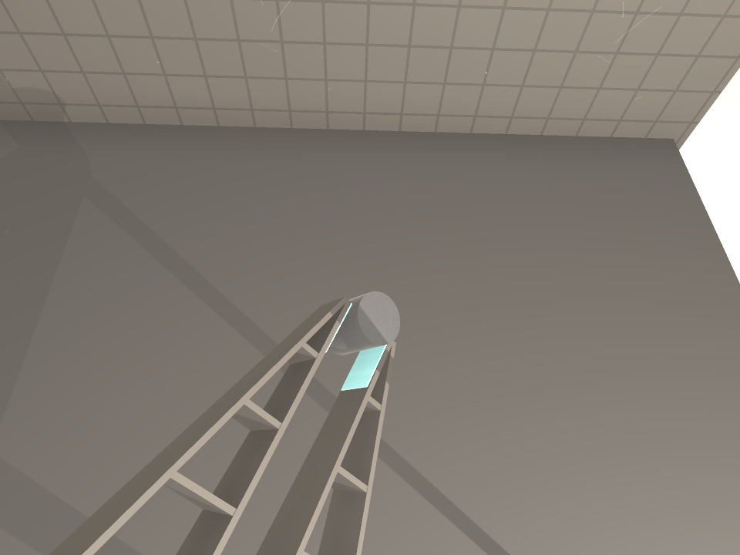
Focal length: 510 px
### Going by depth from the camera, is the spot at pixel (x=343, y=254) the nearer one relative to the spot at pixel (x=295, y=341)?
no

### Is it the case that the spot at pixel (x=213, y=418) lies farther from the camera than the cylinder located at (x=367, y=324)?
no

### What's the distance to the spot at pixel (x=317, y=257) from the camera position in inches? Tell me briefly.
It's about 14.1 inches away.

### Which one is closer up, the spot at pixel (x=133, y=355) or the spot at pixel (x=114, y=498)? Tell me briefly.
The spot at pixel (x=114, y=498) is nearer.

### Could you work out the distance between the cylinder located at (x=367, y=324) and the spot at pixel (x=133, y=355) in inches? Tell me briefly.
About 7.5 inches, straight-line.

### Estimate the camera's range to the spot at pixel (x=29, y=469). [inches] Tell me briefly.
10.9 inches.

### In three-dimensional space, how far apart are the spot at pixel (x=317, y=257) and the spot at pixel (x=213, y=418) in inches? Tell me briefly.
It comes to 8.3 inches.

